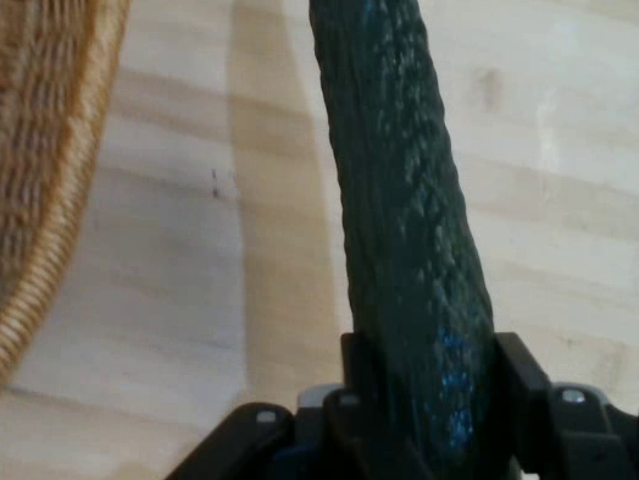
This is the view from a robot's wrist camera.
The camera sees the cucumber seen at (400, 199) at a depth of 172 millimetres.
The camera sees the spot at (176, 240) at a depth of 282 millimetres.
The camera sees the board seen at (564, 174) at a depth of 325 millimetres.
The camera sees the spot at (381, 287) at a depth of 166 millimetres.
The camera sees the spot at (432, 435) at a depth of 150 millimetres.
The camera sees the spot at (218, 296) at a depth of 277 millimetres.
